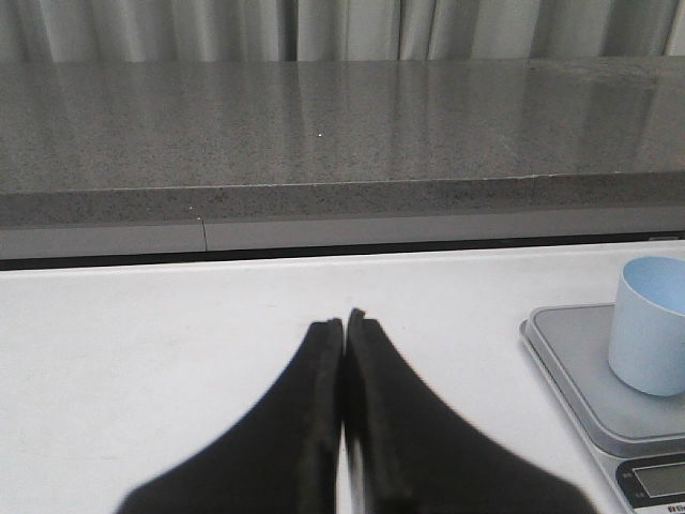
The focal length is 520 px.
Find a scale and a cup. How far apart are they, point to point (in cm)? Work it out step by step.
Scale: at (632, 428), depth ~ 36.5 cm
Cup: at (648, 326), depth ~ 36.1 cm
Gap across the image ~ 7.2 cm
Depth gap = 36.5 - 36.1 = 0.4 cm
Total distance = sqrt(gap across the image**2 + depth gap**2) = sqrt(7.2**2 + 0.4**2) = 7.2 cm
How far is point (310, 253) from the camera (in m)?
0.619
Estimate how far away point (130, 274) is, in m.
0.585
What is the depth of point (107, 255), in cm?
59.9
